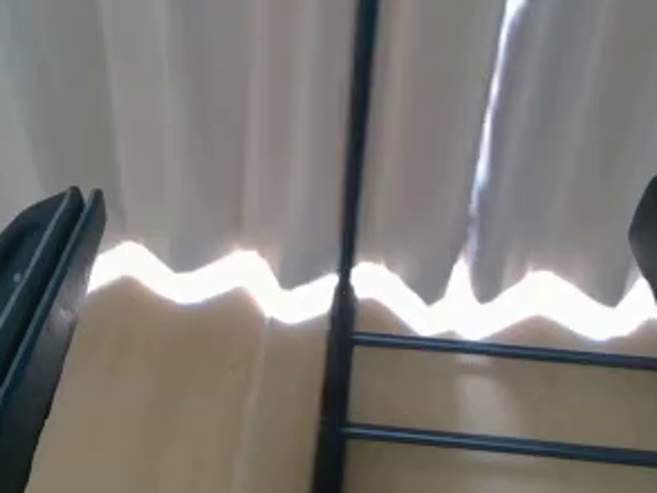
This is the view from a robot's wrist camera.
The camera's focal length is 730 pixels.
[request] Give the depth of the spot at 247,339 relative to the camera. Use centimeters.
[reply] 107.1 centimeters
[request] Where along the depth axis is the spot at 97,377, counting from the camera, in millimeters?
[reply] 1015 millimeters
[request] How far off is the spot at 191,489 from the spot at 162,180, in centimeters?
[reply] 41.9 centimeters
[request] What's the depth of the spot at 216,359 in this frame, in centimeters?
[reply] 104.2 centimeters
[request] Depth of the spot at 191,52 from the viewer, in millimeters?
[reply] 903 millimeters
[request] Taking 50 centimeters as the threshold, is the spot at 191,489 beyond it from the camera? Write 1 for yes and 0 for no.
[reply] 1
